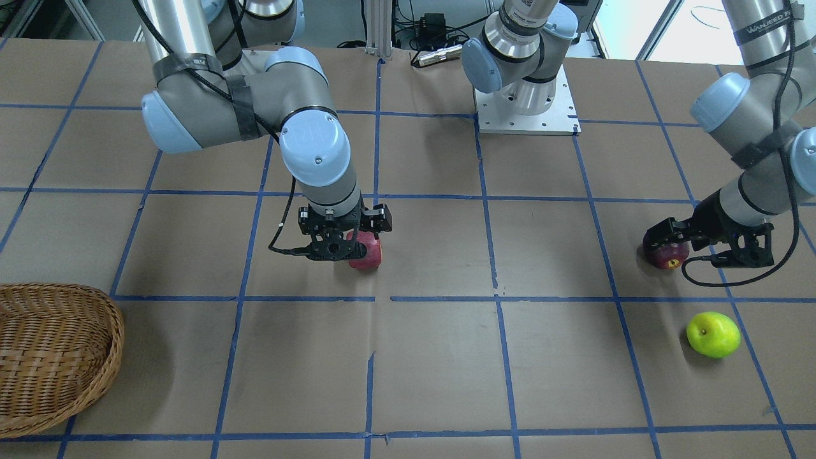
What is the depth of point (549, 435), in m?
0.746
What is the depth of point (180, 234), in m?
0.903
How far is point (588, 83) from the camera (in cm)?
117.5
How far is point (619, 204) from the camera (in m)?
0.987
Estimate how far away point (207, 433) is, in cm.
72.2
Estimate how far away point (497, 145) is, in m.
1.056
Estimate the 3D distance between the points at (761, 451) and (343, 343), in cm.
73.6
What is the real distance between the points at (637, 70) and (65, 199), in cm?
142.6
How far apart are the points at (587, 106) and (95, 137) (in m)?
1.188
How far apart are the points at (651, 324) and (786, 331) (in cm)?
26.7
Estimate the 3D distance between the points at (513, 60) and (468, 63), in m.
0.105
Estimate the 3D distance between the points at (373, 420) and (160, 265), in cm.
50.9
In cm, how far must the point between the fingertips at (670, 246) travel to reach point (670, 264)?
8.2
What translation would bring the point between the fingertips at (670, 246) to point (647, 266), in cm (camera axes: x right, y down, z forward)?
0.4, 4.3, 8.8
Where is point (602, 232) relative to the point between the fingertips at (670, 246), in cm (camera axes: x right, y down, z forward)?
-7.0, -2.6, 13.0
